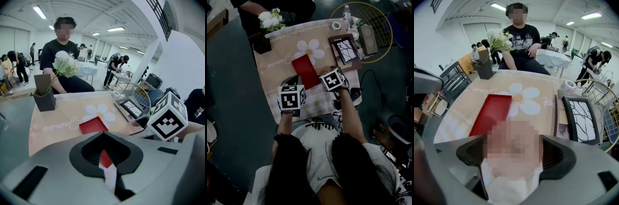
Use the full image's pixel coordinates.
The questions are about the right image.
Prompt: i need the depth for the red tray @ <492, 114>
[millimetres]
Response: The camera is 193 millimetres from the red tray @ <492, 114>.

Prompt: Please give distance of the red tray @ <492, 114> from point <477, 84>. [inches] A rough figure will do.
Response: About 10 inches.

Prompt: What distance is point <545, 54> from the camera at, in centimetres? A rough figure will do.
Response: Approximately 115 centimetres.

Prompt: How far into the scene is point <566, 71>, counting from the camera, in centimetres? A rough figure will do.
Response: Estimated at 192 centimetres.

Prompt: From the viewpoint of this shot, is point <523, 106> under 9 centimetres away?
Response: no

